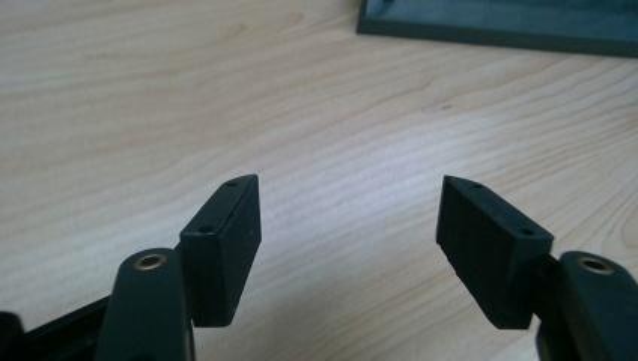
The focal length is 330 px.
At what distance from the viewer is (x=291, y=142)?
17.9cm

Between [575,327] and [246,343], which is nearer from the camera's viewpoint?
[575,327]

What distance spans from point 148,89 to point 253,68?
6.3 centimetres

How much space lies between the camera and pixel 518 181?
0.176 m

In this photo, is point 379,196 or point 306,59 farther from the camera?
point 306,59

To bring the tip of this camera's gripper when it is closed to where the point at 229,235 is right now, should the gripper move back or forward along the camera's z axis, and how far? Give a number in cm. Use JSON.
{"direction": "back", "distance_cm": 3.7}

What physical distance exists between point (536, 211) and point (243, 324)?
0.504ft

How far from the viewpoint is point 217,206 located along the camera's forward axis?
0.083 meters

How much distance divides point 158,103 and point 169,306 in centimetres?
15.8

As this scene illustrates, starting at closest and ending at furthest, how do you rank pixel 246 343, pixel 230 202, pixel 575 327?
pixel 575 327 → pixel 230 202 → pixel 246 343

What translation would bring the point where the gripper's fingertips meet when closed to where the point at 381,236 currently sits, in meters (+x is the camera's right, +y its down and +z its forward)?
(0.020, 0.021, 0.043)

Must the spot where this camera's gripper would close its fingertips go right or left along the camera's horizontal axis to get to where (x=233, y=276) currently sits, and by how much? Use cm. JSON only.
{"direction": "left", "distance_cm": 3.1}

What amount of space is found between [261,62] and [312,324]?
0.157m

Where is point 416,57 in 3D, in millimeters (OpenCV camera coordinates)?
(67, -83, 220)

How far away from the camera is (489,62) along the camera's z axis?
0.731 ft

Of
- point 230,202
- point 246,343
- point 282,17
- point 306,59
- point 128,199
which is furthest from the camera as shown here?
point 282,17

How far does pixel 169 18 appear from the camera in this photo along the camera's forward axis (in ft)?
0.729

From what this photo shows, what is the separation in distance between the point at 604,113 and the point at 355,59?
0.532ft

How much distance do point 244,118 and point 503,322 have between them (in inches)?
6.06

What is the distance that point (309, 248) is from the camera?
15.0 cm

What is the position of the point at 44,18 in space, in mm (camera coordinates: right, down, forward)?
(-179, -105, 212)

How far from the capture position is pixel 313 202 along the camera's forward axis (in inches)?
6.38

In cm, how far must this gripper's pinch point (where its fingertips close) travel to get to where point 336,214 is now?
4.9

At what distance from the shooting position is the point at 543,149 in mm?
188

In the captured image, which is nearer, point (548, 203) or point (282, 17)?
point (548, 203)

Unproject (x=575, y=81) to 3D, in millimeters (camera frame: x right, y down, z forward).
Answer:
(176, -67, 220)

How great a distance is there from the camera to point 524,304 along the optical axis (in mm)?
71
